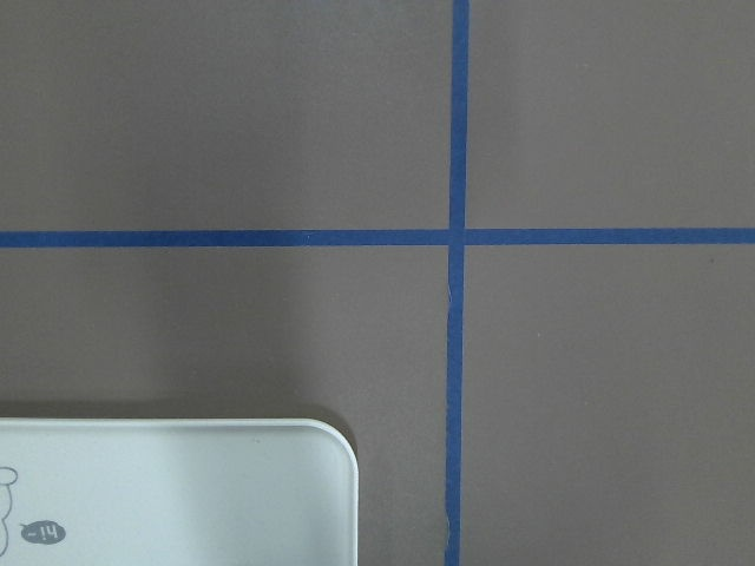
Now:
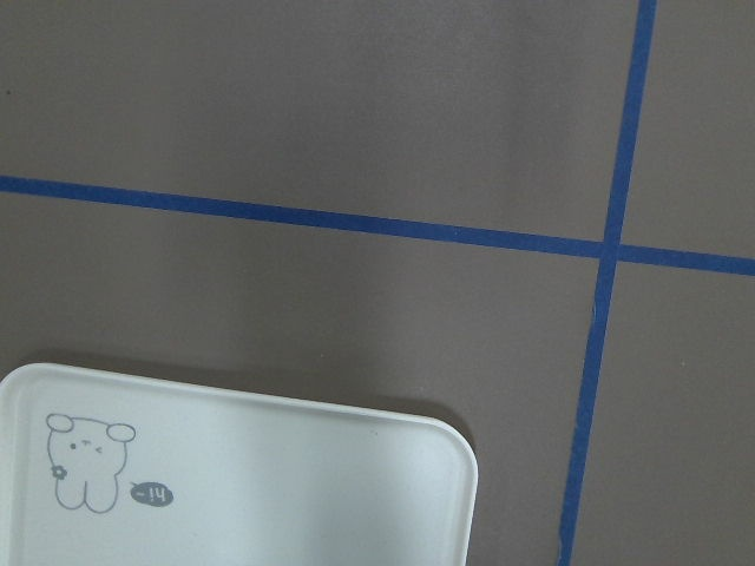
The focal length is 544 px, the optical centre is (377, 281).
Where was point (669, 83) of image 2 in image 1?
[490, 71]
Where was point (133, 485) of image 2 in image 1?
[23, 526]
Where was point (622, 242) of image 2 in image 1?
[466, 227]
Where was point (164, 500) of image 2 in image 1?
[57, 537]
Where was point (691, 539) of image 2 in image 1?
[569, 497]
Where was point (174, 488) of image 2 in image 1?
[64, 524]
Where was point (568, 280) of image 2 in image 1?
[421, 269]
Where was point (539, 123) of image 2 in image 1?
[373, 122]
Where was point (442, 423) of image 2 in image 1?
[317, 422]
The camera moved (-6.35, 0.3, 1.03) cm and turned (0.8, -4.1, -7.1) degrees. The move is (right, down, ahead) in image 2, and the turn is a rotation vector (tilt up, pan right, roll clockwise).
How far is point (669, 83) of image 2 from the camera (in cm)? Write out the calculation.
Match in image 1: (490, 71)
Lens distortion: small
With the camera's turn undone = (490, 71) rotated by (-0.8, 4.1, 7.1) degrees = (556, 94)
Disparity in x = 556 − 669 = -113 px
Pixels from centre = 556 − 377 = 179 px
Depth = (focal length × move right − pixels from centre × move ahead) / disparity = (544 × (-6.35) − 179 × 1.03) / (-113) = (-3454.4 − 184.37) / (-113) = -3638.77 / (-113) = 32.2 cm
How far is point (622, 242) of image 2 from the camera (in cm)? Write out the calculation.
Match in image 1: (466, 227)
Lens distortion: small
With the camera's turn undone = (466, 227) rotated by (-0.8, 4.1, 7.1) degrees = (512, 248)
Disparity in x = 512 − 622 = -110 px
Pixels from centre = 512 − 377 = 135 px
Depth = (focal length × move right − pixels from centre × move ahead) / disparity = (544 × (-6.35) − 135 × 1.03) / (-110) = (-3454.4 − 139.05) / (-110) = -3593.45 / (-110) = 32.7 cm
